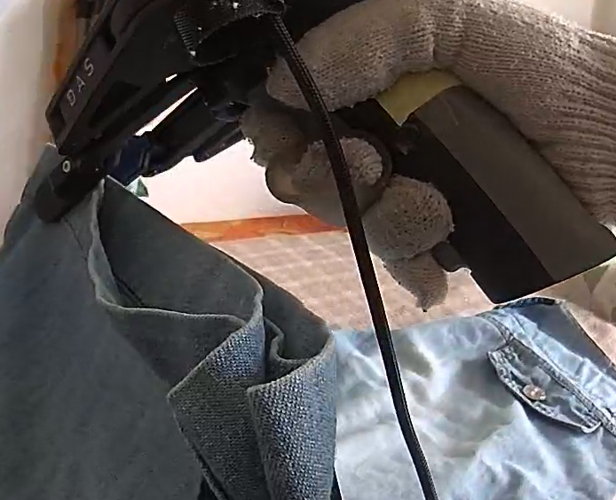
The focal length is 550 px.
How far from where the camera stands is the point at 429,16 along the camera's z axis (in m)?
0.114

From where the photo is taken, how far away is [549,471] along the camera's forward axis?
0.326 metres

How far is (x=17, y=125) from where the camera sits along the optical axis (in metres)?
0.503

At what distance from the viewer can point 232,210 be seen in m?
0.673

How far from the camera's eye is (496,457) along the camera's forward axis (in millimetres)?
335

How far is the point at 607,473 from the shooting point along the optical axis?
1.071 feet

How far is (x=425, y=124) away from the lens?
120 millimetres

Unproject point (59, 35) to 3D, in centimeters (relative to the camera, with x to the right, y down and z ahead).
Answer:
(-24.6, -22.7, 48.9)

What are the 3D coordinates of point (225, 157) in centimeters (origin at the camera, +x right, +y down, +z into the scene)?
(-9.6, -11.0, 63.7)

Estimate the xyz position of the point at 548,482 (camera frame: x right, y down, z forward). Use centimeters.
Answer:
(16.4, 14.9, 31.8)

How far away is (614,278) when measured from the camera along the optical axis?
24.34 inches

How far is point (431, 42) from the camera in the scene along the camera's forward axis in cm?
11.6

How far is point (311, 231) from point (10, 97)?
1.384 feet
